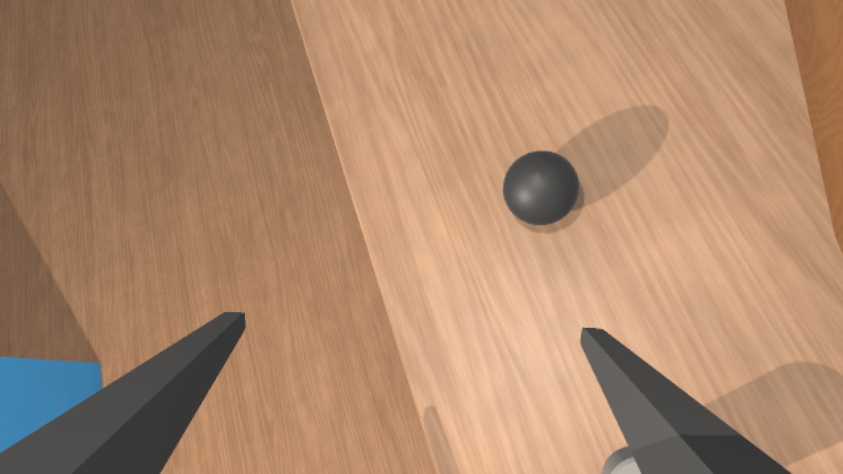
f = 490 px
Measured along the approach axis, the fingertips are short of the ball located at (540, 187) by 14.0 cm.
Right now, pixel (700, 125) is 23.4 cm from the gripper tips.
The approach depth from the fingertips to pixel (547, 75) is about 22.0 cm.
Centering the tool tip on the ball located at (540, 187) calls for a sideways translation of 6.0 cm right.
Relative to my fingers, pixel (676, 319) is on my right.
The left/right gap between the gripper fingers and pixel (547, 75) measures 7.8 cm right.
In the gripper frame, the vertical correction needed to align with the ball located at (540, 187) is 0.4 cm up.
